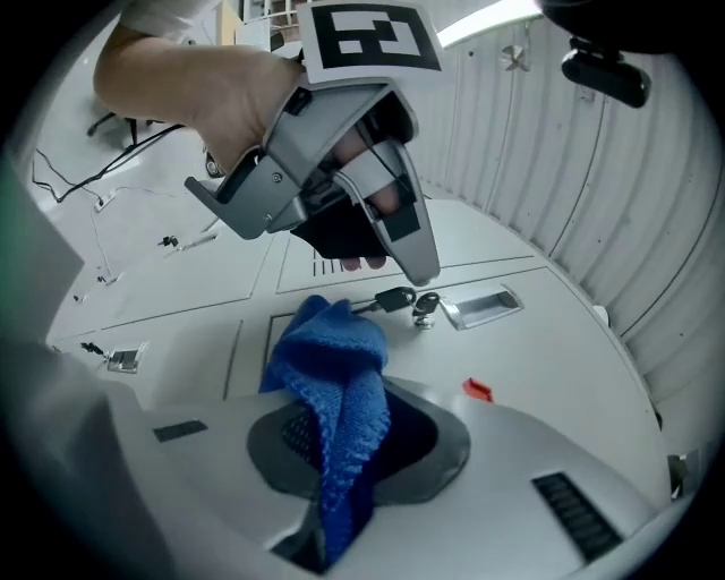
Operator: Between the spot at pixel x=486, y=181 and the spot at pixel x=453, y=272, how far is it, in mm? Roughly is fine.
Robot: 1752
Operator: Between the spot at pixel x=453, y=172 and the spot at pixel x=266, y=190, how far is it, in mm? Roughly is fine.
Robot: 2250
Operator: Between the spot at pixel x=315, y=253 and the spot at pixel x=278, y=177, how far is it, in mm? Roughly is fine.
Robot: 161
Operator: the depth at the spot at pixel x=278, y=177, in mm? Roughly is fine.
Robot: 72
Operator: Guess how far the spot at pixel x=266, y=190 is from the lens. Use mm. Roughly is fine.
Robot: 75
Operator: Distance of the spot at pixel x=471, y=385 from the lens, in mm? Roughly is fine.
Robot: 107
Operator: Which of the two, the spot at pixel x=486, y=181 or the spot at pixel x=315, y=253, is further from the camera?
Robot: spot at pixel x=486, y=181
